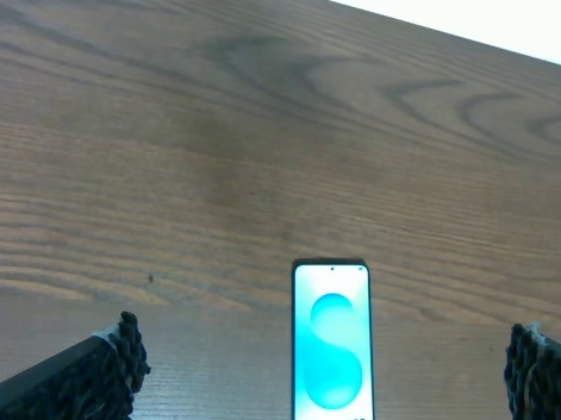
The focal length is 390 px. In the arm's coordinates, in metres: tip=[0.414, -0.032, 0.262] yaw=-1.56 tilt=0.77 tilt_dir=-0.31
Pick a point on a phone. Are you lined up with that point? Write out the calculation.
Phone: pixel (332, 355)
Where the gripper would land if lowered vertically: (241, 326)
Error right in the picture: about 0.082 m
Error up in the picture: about -0.025 m
Picture right, in the arm's axes = (cos(yaw), sin(yaw)) = (cos(-1.56), sin(-1.56)) = (0.011, -1.000)
Picture up, in the arm's axes = (-sin(yaw), cos(yaw)) = (1.000, 0.011)
Move = error right * picture right + error up * picture up = 0.082 * (0.011, -1.000) + (-0.025) * (1.000, 0.011) = (-0.024, -0.082) m
Target = tip + move = (0.414, -0.032) + (-0.024, -0.082) = (0.390, -0.114) m
Distance to move = sqrt((-0.024)^2 + (-0.082)^2) = 0.085 m
Lined up (within 0.02 m)? 0.085 >= 0.02, so no
